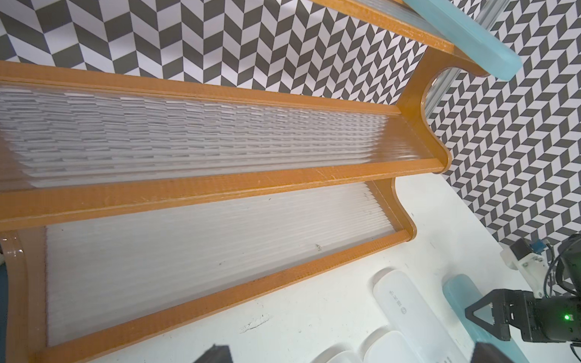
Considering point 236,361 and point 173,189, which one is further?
point 236,361

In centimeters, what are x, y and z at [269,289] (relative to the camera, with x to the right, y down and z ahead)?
(-2.4, 12.7, 31.4)

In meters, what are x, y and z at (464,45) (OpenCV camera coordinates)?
(0.181, -0.133, 0.248)

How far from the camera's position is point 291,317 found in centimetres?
32.1

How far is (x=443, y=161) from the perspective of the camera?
0.37 m

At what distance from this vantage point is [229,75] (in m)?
0.43

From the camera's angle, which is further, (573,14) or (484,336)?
(573,14)

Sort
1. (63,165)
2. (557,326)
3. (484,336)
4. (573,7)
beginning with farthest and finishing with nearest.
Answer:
(573,7)
(484,336)
(557,326)
(63,165)

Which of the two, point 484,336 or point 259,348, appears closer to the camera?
point 259,348

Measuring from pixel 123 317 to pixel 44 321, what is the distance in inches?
2.16

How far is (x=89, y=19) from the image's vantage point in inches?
13.02

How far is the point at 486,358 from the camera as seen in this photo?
0.06 m

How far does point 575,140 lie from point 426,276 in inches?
17.19

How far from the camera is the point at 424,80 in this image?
39.0 cm

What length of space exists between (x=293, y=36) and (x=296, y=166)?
25.8 centimetres

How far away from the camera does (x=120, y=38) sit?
1.150 ft

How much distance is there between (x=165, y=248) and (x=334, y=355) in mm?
243

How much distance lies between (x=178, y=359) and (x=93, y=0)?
356 mm

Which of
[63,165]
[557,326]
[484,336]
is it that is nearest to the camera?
[63,165]

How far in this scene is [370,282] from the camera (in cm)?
38.2

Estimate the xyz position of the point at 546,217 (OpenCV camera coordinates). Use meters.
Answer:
(0.612, 0.078, 0.504)

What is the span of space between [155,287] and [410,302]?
0.35 m

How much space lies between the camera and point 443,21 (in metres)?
0.26
